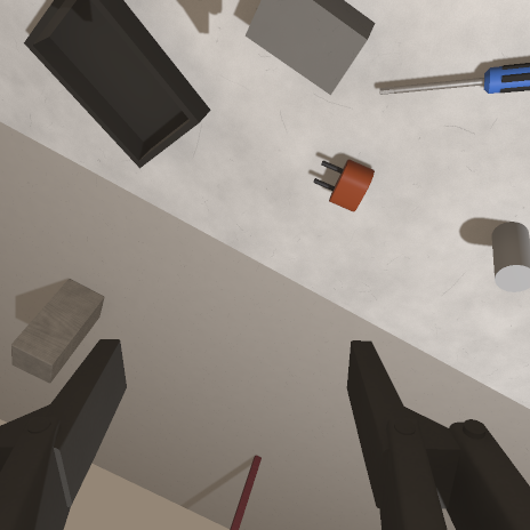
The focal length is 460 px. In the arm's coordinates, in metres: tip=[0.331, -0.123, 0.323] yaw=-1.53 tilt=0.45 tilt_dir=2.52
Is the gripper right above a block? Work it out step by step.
Block: at (312, 37)
Spot straight below the gripper: (366, 56)
Gap right in the picture ≈ -0.032 m
Gap up in the picture ≈ 0.020 m
Picture right, in the arm's axes = (cos(yaw), sin(yaw)) = (cos(-1.53), sin(-1.53)) = (0.041, -0.999)
Picture up, in the arm's axes = (-sin(yaw), cos(yaw)) = (0.999, 0.041)
Move = gap right × picture right + gap up × picture up = -0.032 × (0.041, -0.999) + 0.020 × (0.999, 0.041) = (0.019, 0.033) m
New position = tip + move = (0.331, -0.123) + (0.019, 0.033) = (0.350, -0.090) m
Distance to move = √(0.019² + 0.033²) = 0.038 m
Lined up (within 0.02 m)? 0.038 ≥ 0.02, so no
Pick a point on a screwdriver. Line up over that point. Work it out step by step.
Screwdriver: at (528, 77)
Spot straight below the gripper: (366, 56)
Gap right in the picture ≈ 0.106 m
Gap up in the picture ≈ 0.004 m
Picture right, in the arm's axes = (cos(yaw), sin(yaw)) = (cos(-1.53), sin(-1.53)) = (0.041, -0.999)
Picture up, in the arm's axes = (-sin(yaw), cos(yaw)) = (0.999, 0.041)
Move = gap right × picture right + gap up × picture up = 0.106 × (0.041, -0.999) + 0.004 × (0.999, 0.041) = (0.008, -0.106) m
New position = tip + move = (0.331, -0.123) + (0.008, -0.106) = (0.339, -0.229) m
Distance to move = √(0.008² + (-0.106)²) = 0.106 m
Lined up already (within 0.02 m)? 0.106 ≥ 0.02, so no
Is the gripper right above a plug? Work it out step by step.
Plug: at (348, 184)
Spot straight below the gripper: (366, 56)
Gap right in the picture ≈ 0.002 m
Gap up in the picture ≈ -0.091 m
Picture right, in the arm's axes = (cos(yaw), sin(yaw)) = (cos(-1.53), sin(-1.53)) = (0.041, -0.999)
Picture up, in the arm's axes = (-sin(yaw), cos(yaw)) = (0.999, 0.041)
Move = gap right × picture right + gap up × picture up = 0.002 × (0.041, -0.999) + (-0.091) × (0.999, 0.041) = (-0.091, -0.006) m
New position = tip + move = (0.331, -0.123) + (-0.091, -0.006) = (0.240, -0.129) m
Distance to move = √((-0.091)² + (-0.006)²) = 0.091 m
Lined up (within 0.02 m)? 0.091 ≥ 0.02, so no
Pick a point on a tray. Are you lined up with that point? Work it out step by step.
Tray: at (118, 74)
Spot straight below the gripper: (366, 56)
Gap right in the picture ≈ -0.208 m
Gap up in the picture ≈ -0.035 m
Picture right, in the arm's axes = (cos(yaw), sin(yaw)) = (cos(-1.53), sin(-1.53)) = (0.041, -0.999)
Picture up, in the arm's axes = (-sin(yaw), cos(yaw)) = (0.999, 0.041)
Move = gap right × picture right + gap up × picture up = -0.208 × (0.041, -0.999) + (-0.035) × (0.999, 0.041) = (-0.043, 0.206) m
New position = tip + move = (0.331, -0.123) + (-0.043, 0.206) = (0.288, 0.083) m
Distance to move = √((-0.043)² + 0.206²) = 0.210 m
Lined up (within 0.02 m)? 0.210 ≥ 0.02, so no
